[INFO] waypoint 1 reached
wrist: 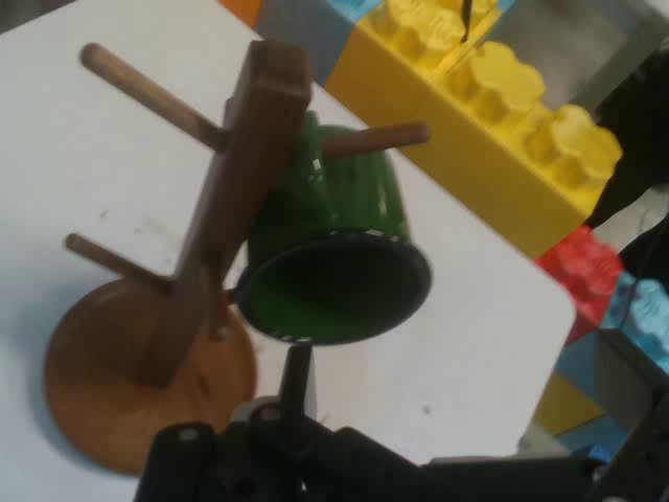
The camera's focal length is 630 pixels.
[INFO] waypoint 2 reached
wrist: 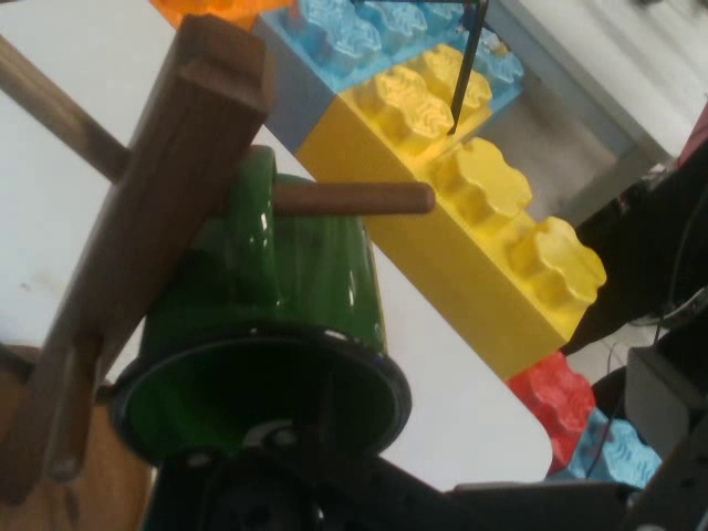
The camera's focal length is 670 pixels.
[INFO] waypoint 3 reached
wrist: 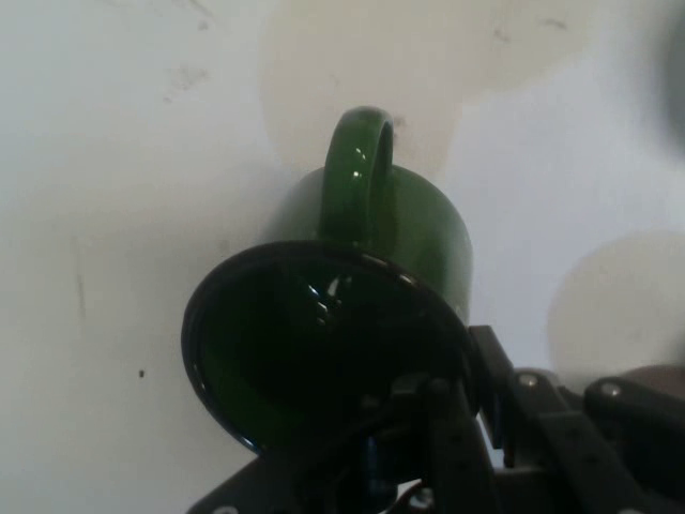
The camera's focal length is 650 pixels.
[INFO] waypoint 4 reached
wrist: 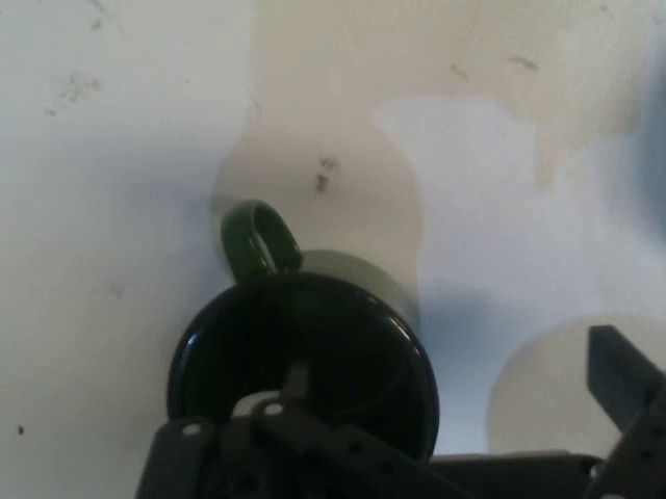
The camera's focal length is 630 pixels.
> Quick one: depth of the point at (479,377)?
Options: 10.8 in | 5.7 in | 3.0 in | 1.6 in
10.8 in
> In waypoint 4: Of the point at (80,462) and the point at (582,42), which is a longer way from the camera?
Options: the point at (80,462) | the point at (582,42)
the point at (80,462)
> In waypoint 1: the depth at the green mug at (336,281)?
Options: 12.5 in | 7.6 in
12.5 in
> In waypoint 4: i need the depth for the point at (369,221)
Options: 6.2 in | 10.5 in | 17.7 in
10.5 in
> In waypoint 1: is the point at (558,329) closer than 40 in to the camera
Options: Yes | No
Yes
